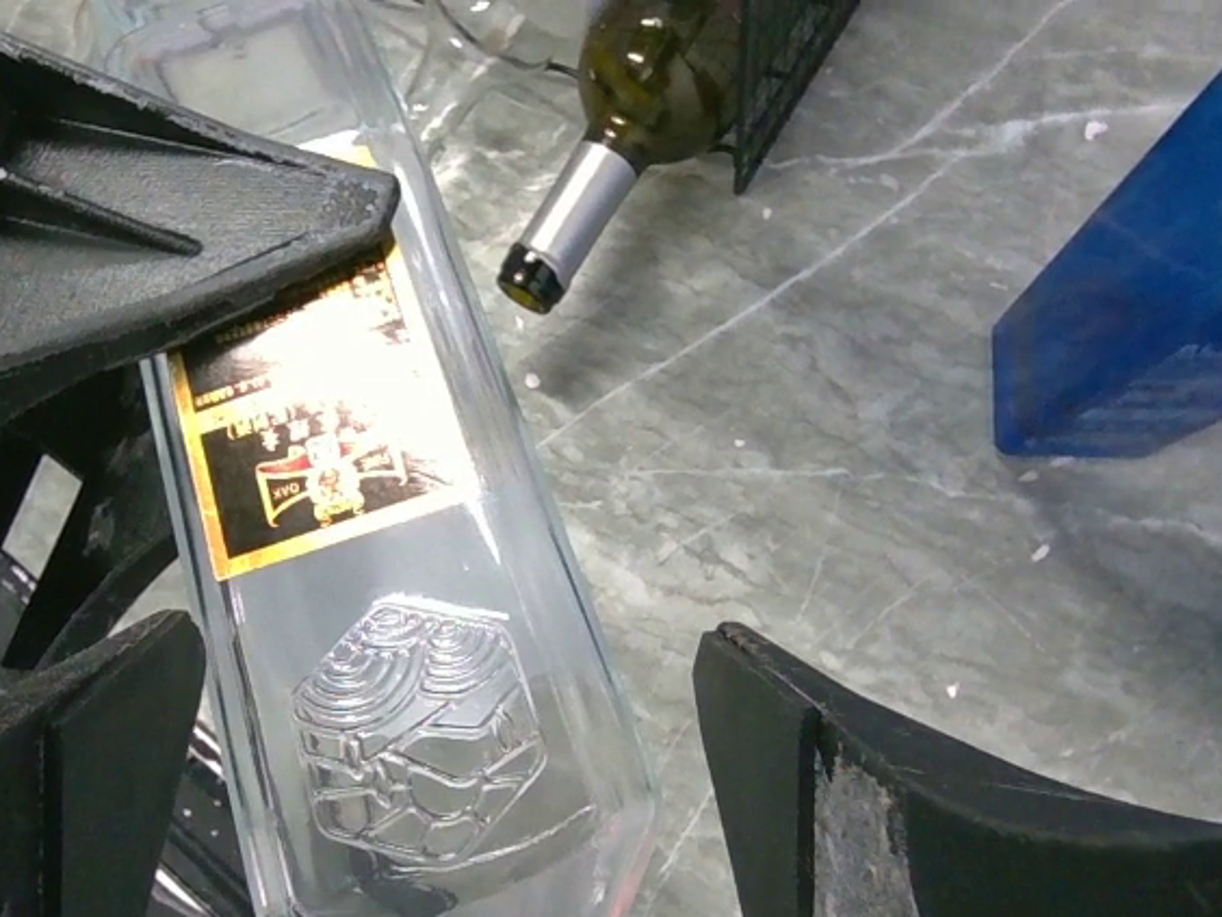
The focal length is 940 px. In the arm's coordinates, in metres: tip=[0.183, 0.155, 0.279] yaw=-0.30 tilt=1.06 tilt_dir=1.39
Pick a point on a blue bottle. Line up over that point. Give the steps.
Blue bottle: pixel (1207, 298)
Spot straight below the gripper: (455, 635)
Error right in the picture ≈ 0.167 m
Error up in the picture ≈ 0.086 m
Picture right, in the arm's axes = (cos(yaw), sin(yaw)) = (cos(-0.30), sin(-0.30)) = (0.955, -0.296)
Picture up, in the arm's axes = (-sin(yaw), cos(yaw)) = (0.296, 0.955)
Move = error right × picture right + error up × picture up = 0.167 × (0.955, -0.296) + 0.086 × (0.296, 0.955) = (0.185, 0.033) m
Target = tip + move = (0.183, 0.155) + (0.185, 0.033) = (0.368, 0.188) m
Distance to move = √(0.185² + 0.033²) = 0.188 m
Lined up before moving (within 0.02 m)? 0.188 ≥ 0.02, so no
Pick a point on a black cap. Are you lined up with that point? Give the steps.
Black cap: pixel (529, 282)
Spot straight below the gripper: (455, 635)
Error right in the picture ≈ -0.022 m, after correcting for the viewing angle (in raw pixels, the point is right of the landing spot)
Error up in the picture ≈ 0.155 m
Picture right, in the arm's axes = (cos(yaw), sin(yaw)) = (cos(-0.30), sin(-0.30)) = (0.955, -0.296)
Picture up, in the arm's axes = (-sin(yaw), cos(yaw)) = (0.296, 0.955)
Move = error right × picture right + error up × picture up = -0.022 × (0.955, -0.296) + 0.155 × (0.296, 0.955) = (0.025, 0.155) m
Target = tip + move = (0.183, 0.155) + (0.025, 0.155) = (0.208, 0.310) m
Distance to move = √(0.025² + 0.155²) = 0.157 m
Lined up (within 0.02 m)? 0.157 ≥ 0.02, so no
